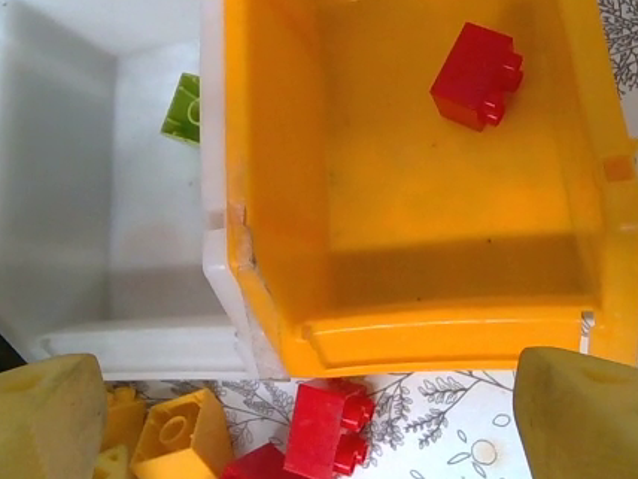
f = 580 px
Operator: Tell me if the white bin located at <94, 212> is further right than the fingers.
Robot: no
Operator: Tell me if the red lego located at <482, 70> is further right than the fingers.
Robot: yes
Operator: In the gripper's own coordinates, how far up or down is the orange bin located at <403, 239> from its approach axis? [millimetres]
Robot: Down: 64 mm.
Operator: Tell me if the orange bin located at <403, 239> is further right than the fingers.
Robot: yes
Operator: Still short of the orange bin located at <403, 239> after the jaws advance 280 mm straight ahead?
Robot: no
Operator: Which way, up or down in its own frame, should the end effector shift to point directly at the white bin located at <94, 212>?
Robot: Down.
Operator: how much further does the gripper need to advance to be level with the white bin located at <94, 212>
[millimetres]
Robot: Approx. 186 mm.
